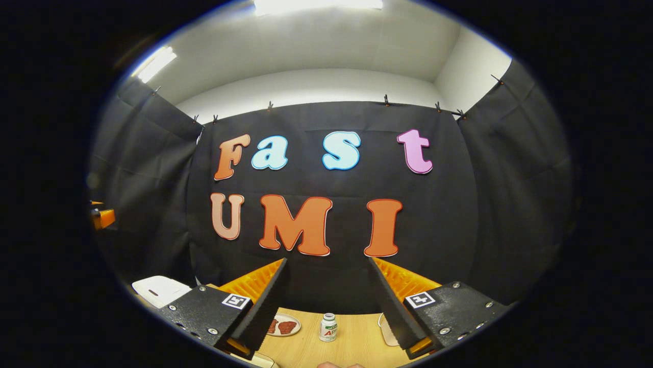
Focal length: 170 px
point (373, 75) vs point (191, 191) depth delta = 41.2 cm
point (302, 89) vs point (420, 222) depth delta = 66.7 cm
point (384, 138) vs point (361, 282) depth delta = 17.3 cm
depth to point (451, 265) = 58.1 cm
Euclidean distance point (451, 265) to point (384, 138) = 87.4 cm
